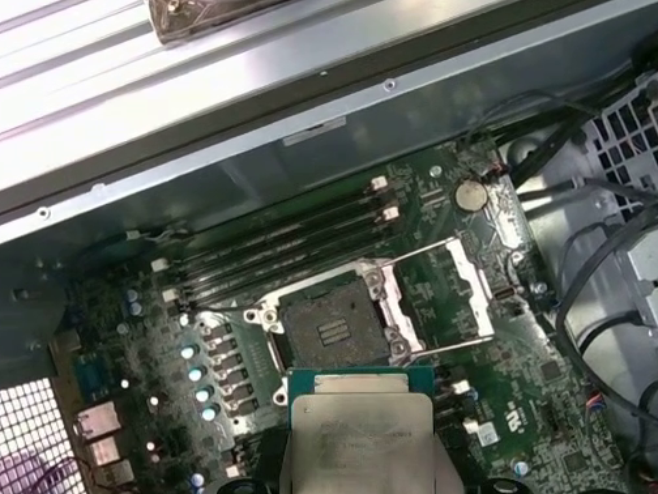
pixel (209, 475) minus pixel (274, 448) depth (cm): 18.5
pixel (201, 337) depth estimate (cm): 33.5
far object pixel (607, 454) vs pixel (632, 245): pixel (607, 454)
pixel (127, 391) depth value (cm): 32.8
true distance pixel (201, 337) to pixel (632, 245) (cm): 25.4
pixel (383, 147) depth (from camera) (cm): 31.0
Euclidean pixel (209, 475)–pixel (383, 147) (cm): 23.2
